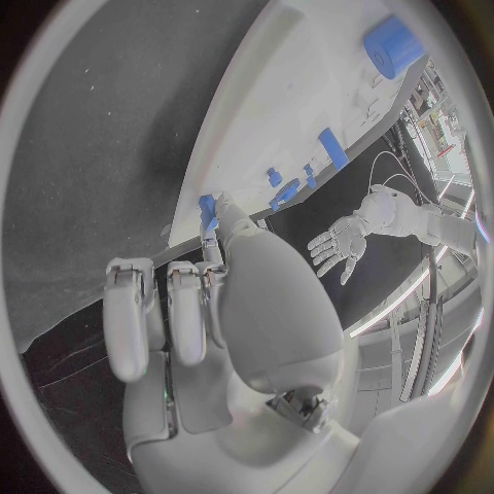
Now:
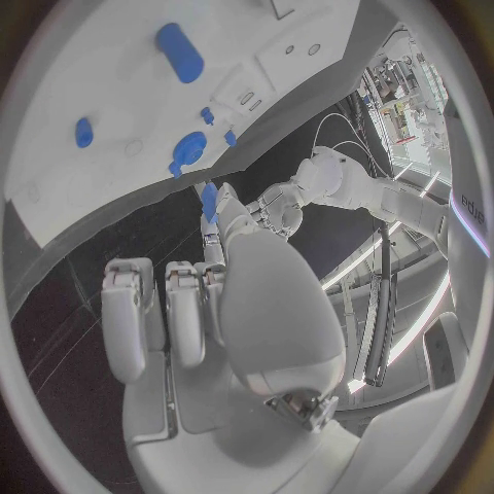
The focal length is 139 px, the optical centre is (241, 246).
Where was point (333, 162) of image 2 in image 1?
[388, 198]
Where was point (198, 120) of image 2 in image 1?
[300, 172]
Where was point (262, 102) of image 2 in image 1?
hidden
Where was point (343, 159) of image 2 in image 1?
[395, 193]
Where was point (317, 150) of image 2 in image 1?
[374, 188]
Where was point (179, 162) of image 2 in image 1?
[280, 199]
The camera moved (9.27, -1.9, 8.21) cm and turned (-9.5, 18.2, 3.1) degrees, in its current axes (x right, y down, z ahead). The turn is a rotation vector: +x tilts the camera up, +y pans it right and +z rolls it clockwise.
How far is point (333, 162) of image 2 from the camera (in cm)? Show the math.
Match in image 1: (388, 198)
Lens distortion: too large to triangulate
Estimated depth ≈ 23.5 cm
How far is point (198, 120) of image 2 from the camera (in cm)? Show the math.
Match in image 1: (300, 172)
Lens distortion: too large to triangulate
Estimated depth ≈ 16.7 cm
